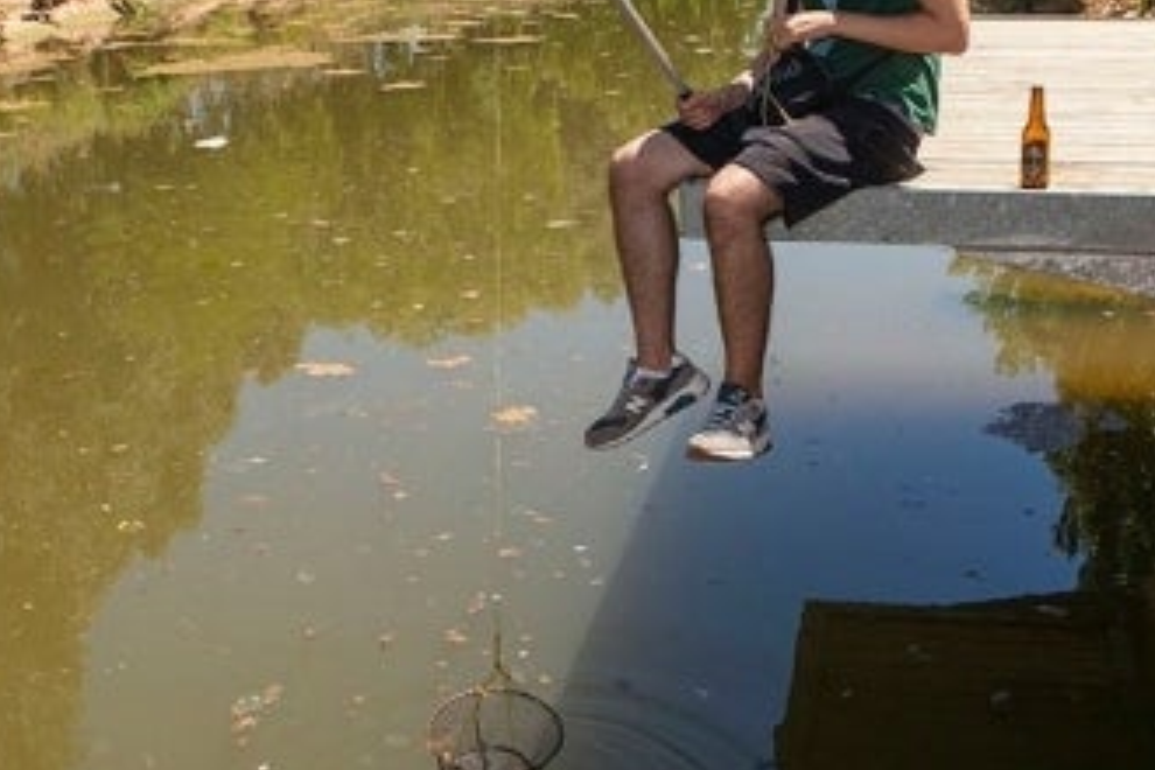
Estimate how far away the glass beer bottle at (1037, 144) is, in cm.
448.0
